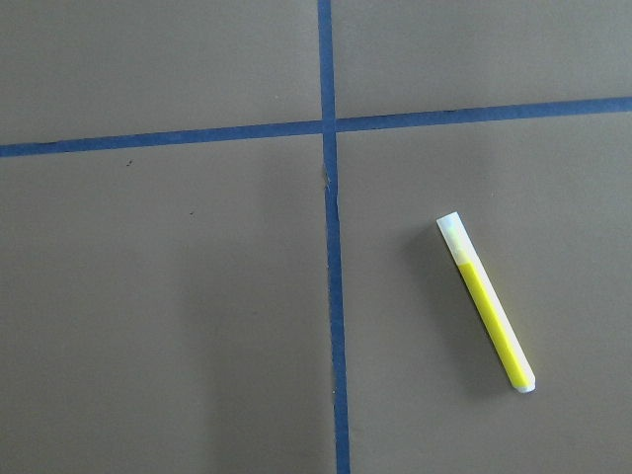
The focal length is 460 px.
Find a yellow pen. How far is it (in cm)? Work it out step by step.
Position in the image: (486, 303)
Opposite edges: (445, 216), (528, 391)
Size in the image = sqrt((528 - 445)^2 + (391 - 216)^2) = 194 px
True size: about 13.3 cm
Distance = focal length * true size / size in the image = 460 * 13.3 / 194 = 31.5 cm
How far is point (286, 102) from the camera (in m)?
0.35
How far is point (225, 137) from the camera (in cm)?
35.1
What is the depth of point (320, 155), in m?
0.34
